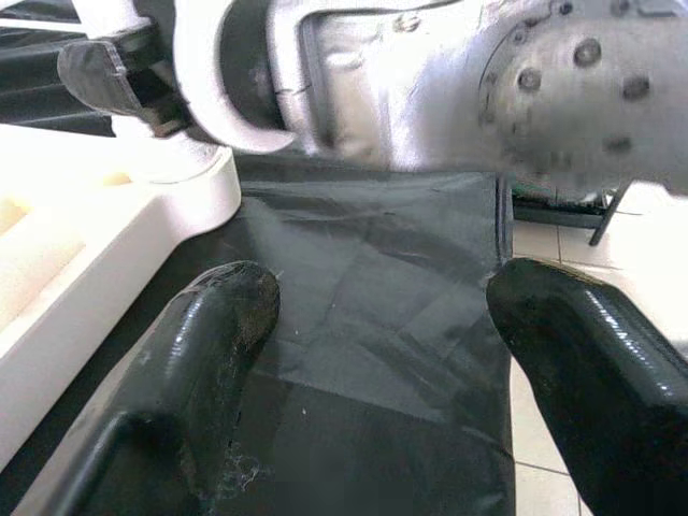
i need the depth for pixel (443, 280)
Answer: Pixel (443, 280) is at a depth of 8.9 inches.
8.9 inches — is pixel (218, 101) closer than that to the camera?
Answer: Yep.
Estimate how far from the lens pixel (592, 127) is.
Answer: The z-distance from the camera to pixel (592, 127) is 4.1 inches.
Guess how far pixel (613, 469) is from the lens.
Answer: From the viewpoint of this photo, pixel (613, 469) is 2.5 inches away.
Which one is deeper in the image, pixel (227, 20) or pixel (110, 380)?
Answer: Between pixel (227, 20) and pixel (110, 380), the one that lies farther from the camera is pixel (227, 20).
Pixel (227, 20) to pixel (110, 380), how far?
Answer: The distance from pixel (227, 20) to pixel (110, 380) is 4.2 inches.
What's the 3D distance pixel (369, 371) to pixel (613, 469)?
Answer: Pixel (613, 469) lies at a distance from pixel (369, 371) of about 5.2 inches.
Give the depth of pixel (369, 371) relative to the camera.
Answer: Pixel (369, 371) has a depth from the camera of 7.5 inches.
